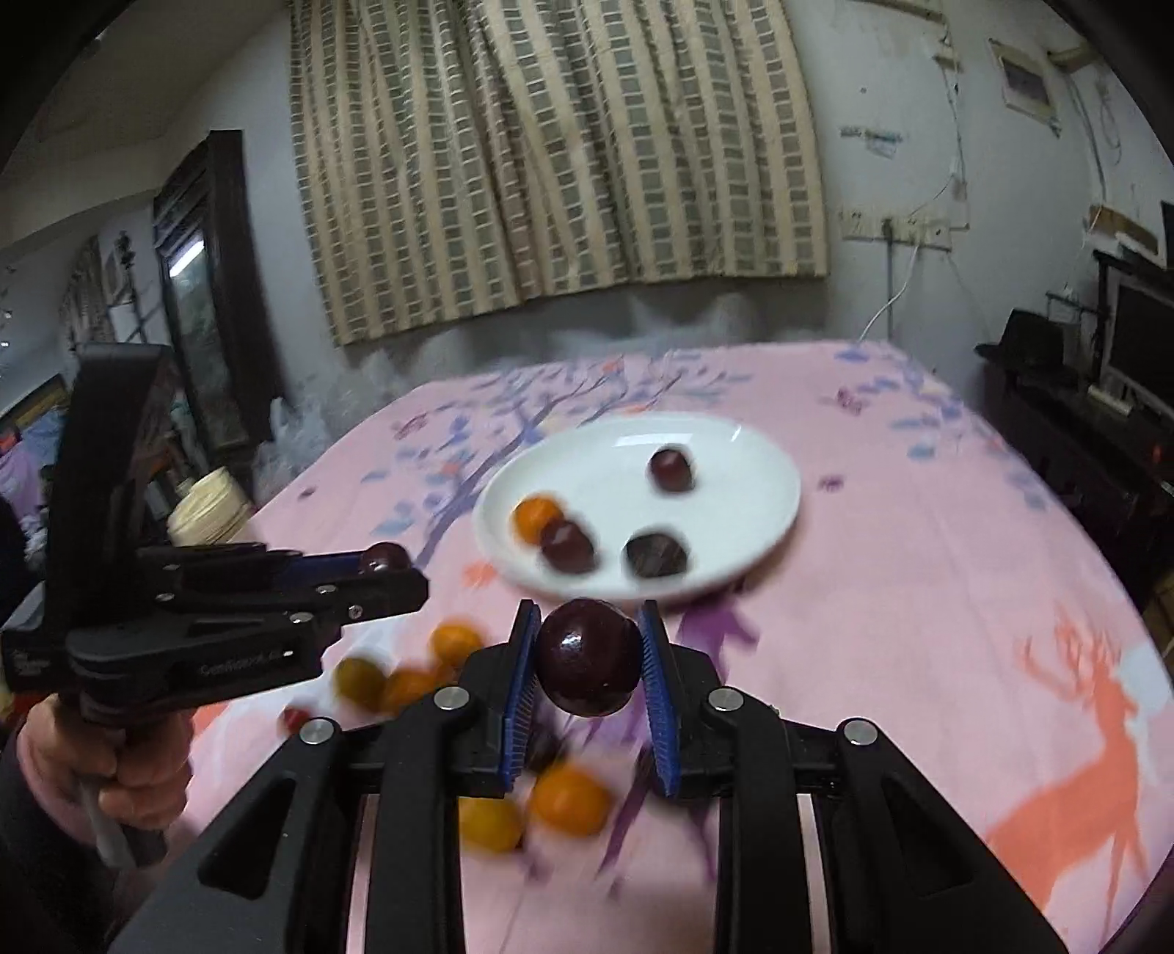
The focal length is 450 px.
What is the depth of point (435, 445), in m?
0.567
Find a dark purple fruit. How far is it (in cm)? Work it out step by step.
Pixel: (569, 548)
Edges: (541, 546), (593, 546)
Span in pixels = 593 - 541 = 52 px
True span ~ 3.5 cm
Depth = focal length * true span / span in pixels = 450 * 3.5 / 52 = 30.3 cm
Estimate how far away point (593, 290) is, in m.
1.099
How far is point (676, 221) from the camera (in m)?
0.882
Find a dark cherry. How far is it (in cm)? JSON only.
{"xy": [588, 654], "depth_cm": 10.7}
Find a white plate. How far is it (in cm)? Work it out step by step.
Pixel: (739, 508)
Edges: (472, 517), (799, 499)
Span in pixels = sqrt((799 - 472)**2 + (517 - 499)**2) = 327 px
True span ~ 24.6 cm
Depth = focal length * true span / span in pixels = 450 * 24.6 / 327 = 33.9 cm
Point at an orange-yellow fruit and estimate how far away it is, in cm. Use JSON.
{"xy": [569, 800], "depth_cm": 15.9}
